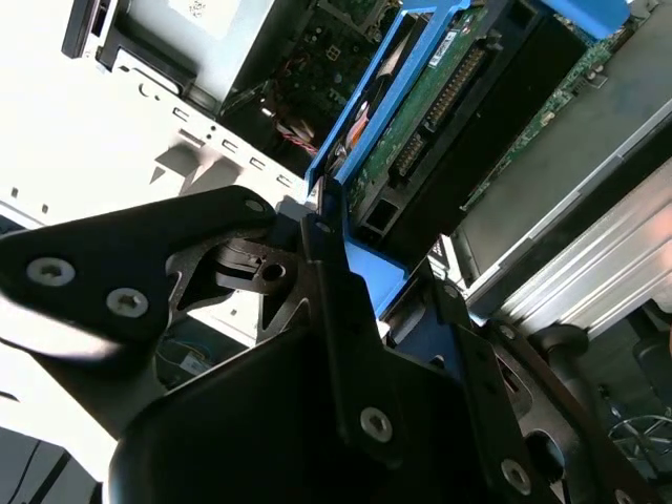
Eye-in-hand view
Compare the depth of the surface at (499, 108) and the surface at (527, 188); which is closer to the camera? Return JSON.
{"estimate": "surface at (499, 108)"}

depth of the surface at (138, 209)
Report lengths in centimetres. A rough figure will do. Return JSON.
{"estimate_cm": 9}

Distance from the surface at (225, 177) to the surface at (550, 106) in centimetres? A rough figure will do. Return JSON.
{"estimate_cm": 34}

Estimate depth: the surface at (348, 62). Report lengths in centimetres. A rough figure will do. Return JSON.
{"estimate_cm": 39}

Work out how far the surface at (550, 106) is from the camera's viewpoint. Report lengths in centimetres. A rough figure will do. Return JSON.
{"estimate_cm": 40}

